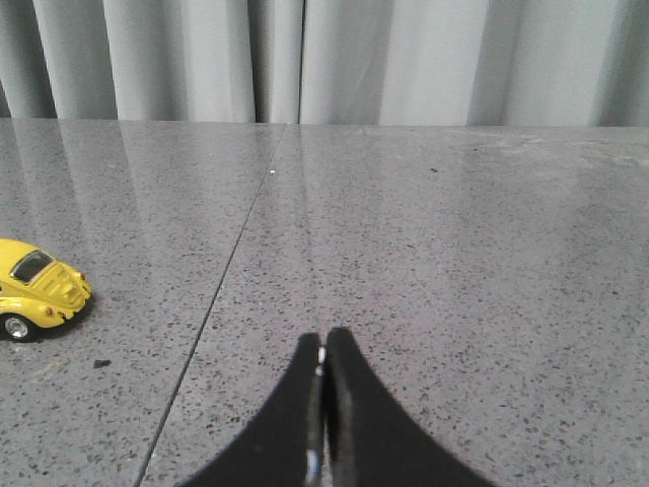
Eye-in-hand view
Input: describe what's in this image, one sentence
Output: A yellow toy car sits at the left edge of a speckled grey surface with a pale curtain-like backdrop behind it, and the dark gripper is at the bottom.
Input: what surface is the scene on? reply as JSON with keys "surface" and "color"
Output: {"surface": "speckled stone-like surface with a dark seam", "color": "grey"}
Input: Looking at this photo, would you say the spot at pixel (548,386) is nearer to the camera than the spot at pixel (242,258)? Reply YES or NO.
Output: YES
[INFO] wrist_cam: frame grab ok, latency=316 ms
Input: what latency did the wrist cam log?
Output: 316 ms
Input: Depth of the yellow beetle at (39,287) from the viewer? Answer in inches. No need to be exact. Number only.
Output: 10
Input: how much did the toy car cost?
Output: Can't tell from the photo.
